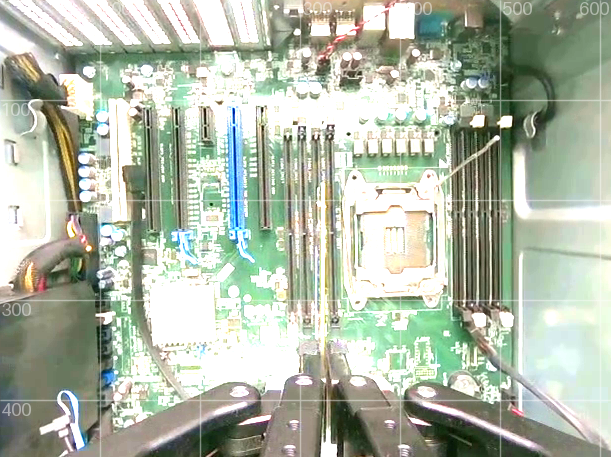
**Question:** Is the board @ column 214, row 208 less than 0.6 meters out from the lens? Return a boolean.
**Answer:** true

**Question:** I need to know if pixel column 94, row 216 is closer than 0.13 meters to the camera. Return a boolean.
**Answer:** false

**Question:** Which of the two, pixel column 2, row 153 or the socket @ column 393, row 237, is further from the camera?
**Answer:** the socket @ column 393, row 237

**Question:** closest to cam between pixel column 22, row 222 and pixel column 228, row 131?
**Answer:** pixel column 22, row 222

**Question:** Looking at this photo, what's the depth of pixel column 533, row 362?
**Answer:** 0.280 meters

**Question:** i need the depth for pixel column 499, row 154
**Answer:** 0.296 meters

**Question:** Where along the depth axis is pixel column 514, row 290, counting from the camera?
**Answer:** 0.299 meters

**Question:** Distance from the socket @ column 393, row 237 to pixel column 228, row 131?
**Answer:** 0.144 meters

